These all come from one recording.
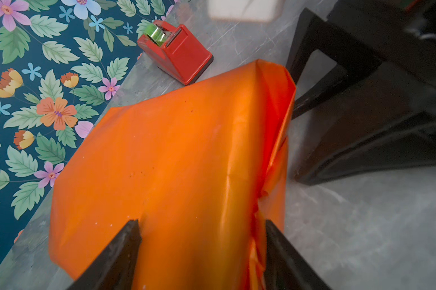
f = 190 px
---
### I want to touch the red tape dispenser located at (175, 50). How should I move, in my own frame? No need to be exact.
left: 32 mm, up: 56 mm, forward: 216 mm

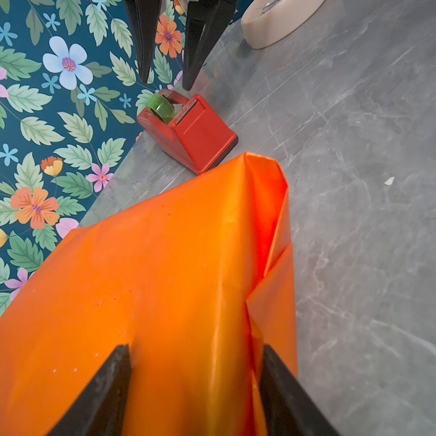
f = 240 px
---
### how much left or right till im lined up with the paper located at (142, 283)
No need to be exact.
left: 23 mm

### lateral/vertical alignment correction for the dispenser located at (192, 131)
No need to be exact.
left: 0 mm, up: 50 mm

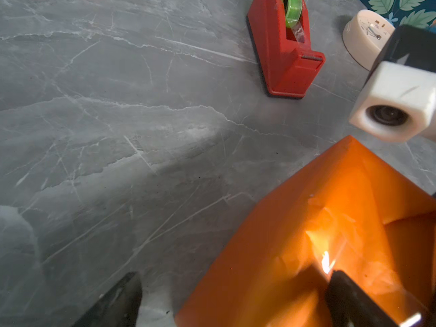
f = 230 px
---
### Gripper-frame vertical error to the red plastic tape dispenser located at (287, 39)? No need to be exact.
up: 83 mm

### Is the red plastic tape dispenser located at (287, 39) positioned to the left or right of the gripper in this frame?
right

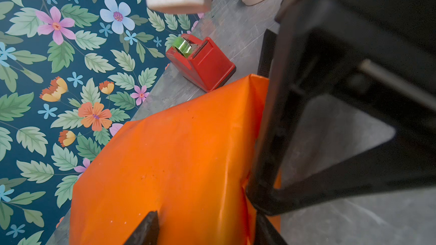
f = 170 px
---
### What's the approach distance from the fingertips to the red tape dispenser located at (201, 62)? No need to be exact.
203 mm

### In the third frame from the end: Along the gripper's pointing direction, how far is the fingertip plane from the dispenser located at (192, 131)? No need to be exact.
206 mm

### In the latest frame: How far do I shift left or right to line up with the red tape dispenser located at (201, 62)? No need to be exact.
left: 4 mm

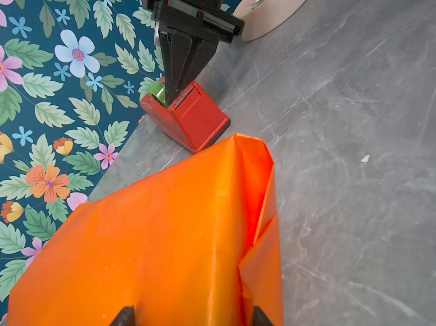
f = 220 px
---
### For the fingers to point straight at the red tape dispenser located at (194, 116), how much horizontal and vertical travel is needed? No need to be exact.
right: 5 mm, up: 50 mm

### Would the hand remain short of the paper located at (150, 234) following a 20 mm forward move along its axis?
yes

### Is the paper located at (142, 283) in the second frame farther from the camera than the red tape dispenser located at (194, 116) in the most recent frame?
no

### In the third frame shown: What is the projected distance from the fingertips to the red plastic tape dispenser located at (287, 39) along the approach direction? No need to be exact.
261 mm

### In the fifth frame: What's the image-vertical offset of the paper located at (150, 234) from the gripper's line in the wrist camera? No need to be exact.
up: 15 mm

